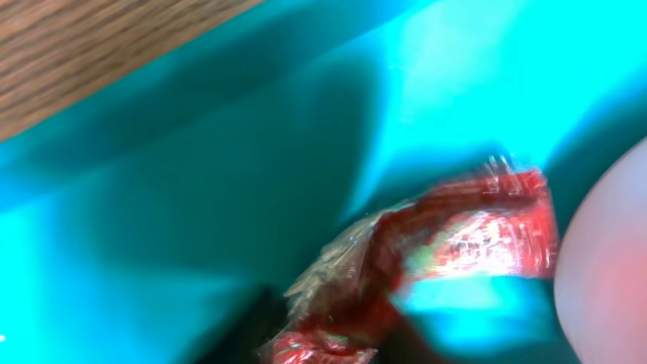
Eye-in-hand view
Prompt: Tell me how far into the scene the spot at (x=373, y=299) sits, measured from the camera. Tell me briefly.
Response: Depth: 3 inches.

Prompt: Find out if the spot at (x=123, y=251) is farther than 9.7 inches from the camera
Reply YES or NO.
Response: NO

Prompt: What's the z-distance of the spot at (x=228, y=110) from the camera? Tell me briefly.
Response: 3 inches from the camera.

